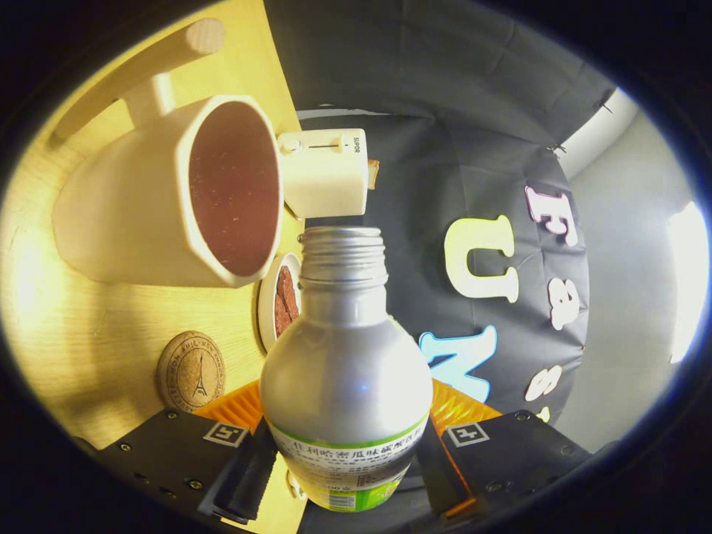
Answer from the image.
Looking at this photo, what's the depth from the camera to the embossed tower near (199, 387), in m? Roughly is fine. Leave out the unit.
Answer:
0.15
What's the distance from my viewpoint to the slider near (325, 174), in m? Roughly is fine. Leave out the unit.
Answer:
0.34
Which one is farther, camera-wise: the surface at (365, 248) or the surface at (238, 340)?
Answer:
surface at (238, 340)
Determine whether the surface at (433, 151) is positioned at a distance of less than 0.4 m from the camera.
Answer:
no
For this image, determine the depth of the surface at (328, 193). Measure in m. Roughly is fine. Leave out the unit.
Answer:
0.39
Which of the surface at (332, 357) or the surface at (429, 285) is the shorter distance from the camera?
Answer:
surface at (332, 357)
